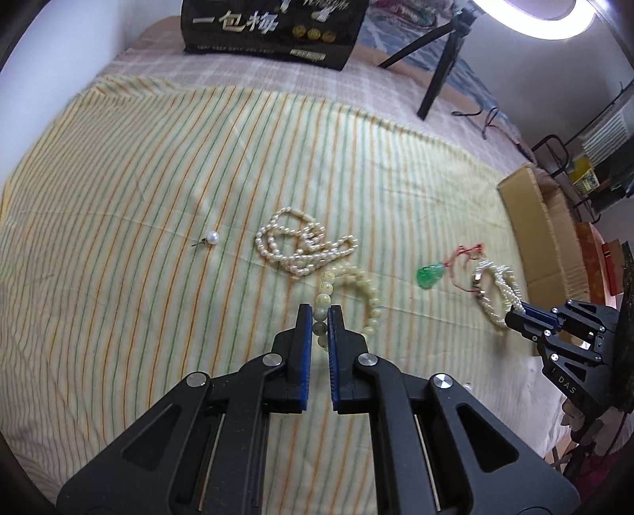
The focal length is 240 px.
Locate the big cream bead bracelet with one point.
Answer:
(353,295)

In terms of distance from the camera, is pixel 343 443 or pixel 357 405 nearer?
pixel 357 405

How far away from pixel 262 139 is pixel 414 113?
22.7cm

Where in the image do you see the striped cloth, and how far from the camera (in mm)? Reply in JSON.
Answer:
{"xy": [139, 178], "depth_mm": 141}

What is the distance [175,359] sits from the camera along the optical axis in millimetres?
115

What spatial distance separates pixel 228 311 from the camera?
13.5 cm

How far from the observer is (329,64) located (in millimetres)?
264

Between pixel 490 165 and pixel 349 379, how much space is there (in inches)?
15.59

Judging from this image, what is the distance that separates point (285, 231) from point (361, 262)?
0.058 m

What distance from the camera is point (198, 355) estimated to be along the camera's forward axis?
0.397 feet

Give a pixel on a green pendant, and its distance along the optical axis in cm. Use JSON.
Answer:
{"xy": [428, 275], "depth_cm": 18.5}

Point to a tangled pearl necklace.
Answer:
[301,246]

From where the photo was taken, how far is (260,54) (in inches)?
9.36

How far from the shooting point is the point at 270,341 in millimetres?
136

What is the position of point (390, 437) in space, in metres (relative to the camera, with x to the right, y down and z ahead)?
(0.018, 0.045, 0.045)

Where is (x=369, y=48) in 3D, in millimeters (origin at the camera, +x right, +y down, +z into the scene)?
(100, -391, 347)

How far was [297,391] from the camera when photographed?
2.69 inches

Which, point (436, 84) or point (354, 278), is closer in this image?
point (354, 278)

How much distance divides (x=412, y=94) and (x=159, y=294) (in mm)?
411

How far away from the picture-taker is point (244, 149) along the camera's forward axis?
0.578ft

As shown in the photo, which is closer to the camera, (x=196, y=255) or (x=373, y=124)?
(x=196, y=255)
